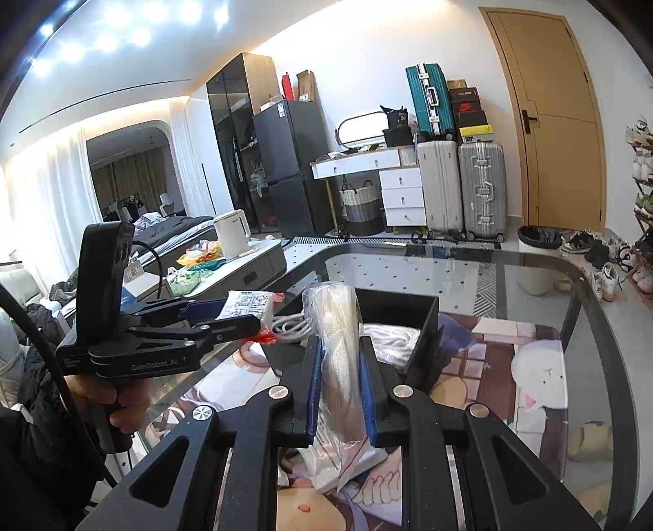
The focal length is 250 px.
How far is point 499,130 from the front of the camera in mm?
1511

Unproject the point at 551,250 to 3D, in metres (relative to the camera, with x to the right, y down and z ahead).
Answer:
(0.932, -0.144, 0.799)

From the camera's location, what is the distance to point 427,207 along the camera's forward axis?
70.89 inches

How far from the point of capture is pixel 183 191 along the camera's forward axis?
3.034 m

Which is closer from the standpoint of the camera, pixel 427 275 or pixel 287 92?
pixel 427 275

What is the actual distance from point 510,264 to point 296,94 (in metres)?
2.741

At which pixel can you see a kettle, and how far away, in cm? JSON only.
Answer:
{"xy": [231, 235], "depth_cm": 114.7}

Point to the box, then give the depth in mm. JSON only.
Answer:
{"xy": [425, 331], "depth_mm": 221}

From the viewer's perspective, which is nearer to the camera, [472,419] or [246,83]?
[472,419]

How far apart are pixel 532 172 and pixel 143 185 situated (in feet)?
19.232

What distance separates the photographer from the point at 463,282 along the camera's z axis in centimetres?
44.6

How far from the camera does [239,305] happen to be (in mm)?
216

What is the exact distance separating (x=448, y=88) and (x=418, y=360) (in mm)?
2111

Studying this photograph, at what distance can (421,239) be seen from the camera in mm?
1865

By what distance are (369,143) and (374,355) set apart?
241.1cm

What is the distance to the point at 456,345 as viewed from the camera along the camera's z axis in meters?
0.286

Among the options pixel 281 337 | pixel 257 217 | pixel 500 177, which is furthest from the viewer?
pixel 257 217

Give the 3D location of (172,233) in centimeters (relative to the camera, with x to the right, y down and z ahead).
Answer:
(-138.9, -40.9, 172.2)

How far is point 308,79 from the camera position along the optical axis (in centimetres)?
203.2
